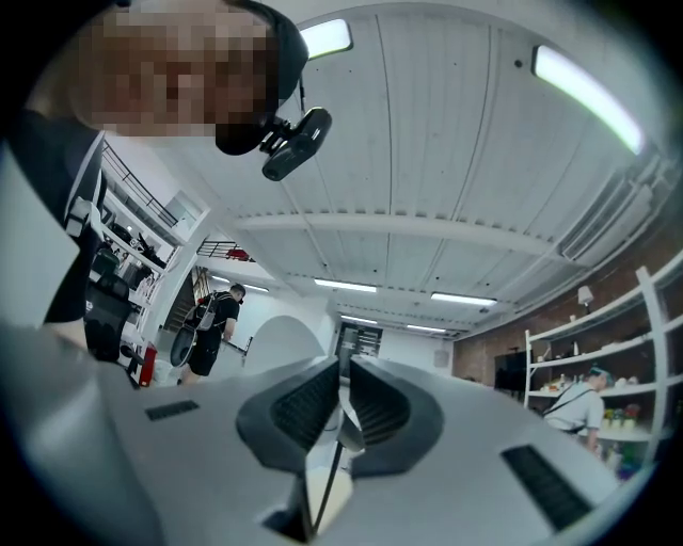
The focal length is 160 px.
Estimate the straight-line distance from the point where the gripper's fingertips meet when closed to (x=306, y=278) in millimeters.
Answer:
4207

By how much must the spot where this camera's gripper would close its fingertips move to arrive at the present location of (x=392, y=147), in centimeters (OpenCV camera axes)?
(43.0, -117.1, 103.4)

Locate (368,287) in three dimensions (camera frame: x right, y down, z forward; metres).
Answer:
(0.438, 0.194, 2.748)

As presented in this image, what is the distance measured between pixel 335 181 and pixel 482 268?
8.436 ft

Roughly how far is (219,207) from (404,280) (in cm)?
367.4

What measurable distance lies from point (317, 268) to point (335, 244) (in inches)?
43.33

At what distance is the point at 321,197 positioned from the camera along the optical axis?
72.19 inches

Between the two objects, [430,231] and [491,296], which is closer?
[430,231]

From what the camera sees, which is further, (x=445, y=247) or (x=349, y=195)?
(x=445, y=247)

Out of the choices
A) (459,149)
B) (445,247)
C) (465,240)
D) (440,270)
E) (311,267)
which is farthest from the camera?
(311,267)

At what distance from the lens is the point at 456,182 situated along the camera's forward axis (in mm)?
1226

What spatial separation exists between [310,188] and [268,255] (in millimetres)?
2369

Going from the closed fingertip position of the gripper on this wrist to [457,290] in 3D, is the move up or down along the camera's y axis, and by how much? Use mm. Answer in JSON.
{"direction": "down", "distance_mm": 244}

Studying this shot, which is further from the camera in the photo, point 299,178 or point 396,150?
point 299,178

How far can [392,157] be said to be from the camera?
1218mm

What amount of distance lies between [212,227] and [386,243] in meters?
2.788

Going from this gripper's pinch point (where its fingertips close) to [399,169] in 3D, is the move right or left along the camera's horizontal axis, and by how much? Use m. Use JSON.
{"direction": "right", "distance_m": 0.536}

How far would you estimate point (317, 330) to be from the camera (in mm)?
4477

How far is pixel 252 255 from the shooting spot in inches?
126.09

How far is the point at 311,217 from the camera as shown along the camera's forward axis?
6.794ft

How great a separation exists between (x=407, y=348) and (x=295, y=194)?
5.901 m

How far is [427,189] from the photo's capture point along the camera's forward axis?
4.570ft

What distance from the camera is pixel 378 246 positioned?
2408 mm

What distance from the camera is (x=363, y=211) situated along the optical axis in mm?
1887

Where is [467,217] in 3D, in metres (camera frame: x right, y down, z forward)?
(1.414, -0.675, 1.493)

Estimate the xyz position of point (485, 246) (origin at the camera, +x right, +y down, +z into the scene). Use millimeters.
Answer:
(1939, -404, 1759)

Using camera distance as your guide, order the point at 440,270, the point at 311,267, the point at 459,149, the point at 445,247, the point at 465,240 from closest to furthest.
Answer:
the point at 459,149, the point at 465,240, the point at 445,247, the point at 440,270, the point at 311,267
